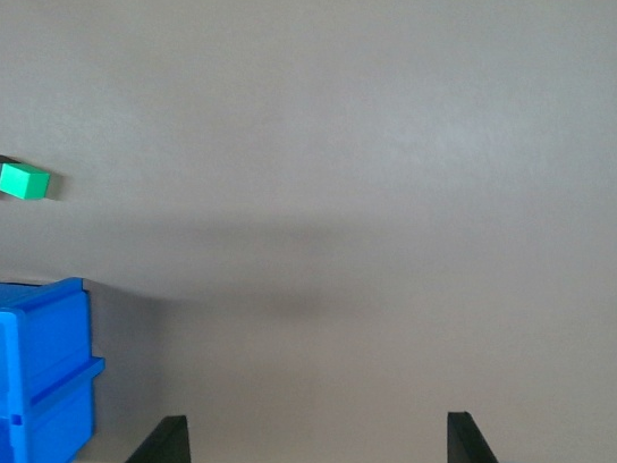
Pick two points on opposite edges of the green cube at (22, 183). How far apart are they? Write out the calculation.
Physical size ~ 4.3 cm
Edge pixels: (19, 198), (27, 165)
Size in pixels = sqrt((27 - 19)**2 + (198 - 165)**2) = 34 px
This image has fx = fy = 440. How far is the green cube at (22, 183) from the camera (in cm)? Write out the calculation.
Depth = focal length * physical size / size in pixels = 440 * 4.3 / 34 = 55.6 cm
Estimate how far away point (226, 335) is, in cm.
60.4
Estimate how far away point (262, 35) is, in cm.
52.5
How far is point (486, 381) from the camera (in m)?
0.590
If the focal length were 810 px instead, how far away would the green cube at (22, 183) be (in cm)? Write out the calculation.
Depth = focal length * physical size / size in pixels = 810 * 4.3 / 34 = 102.4 cm
